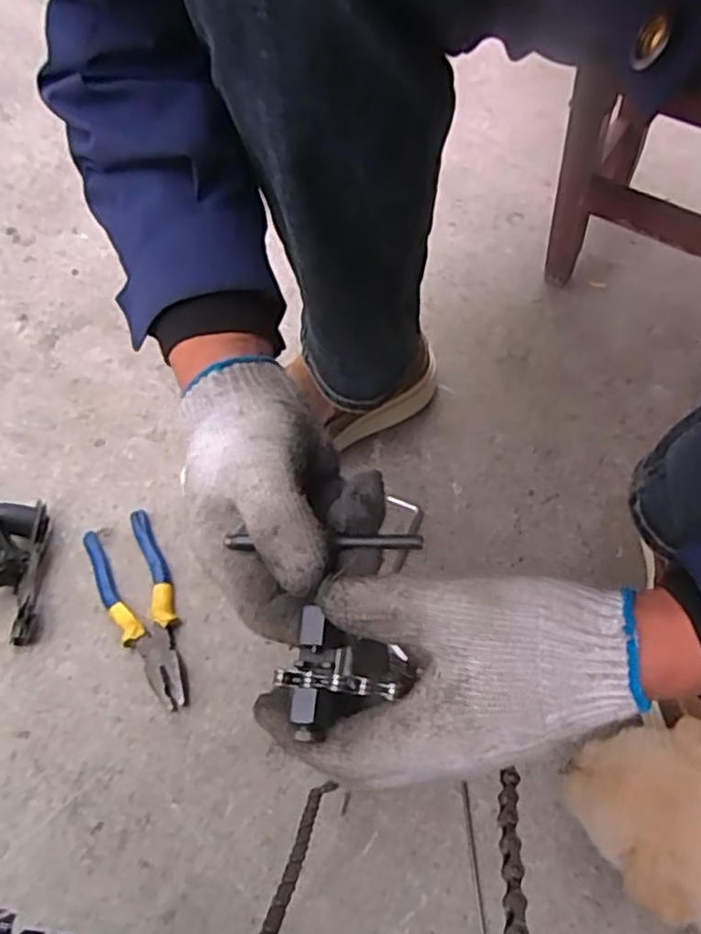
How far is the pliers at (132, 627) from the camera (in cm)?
64.0
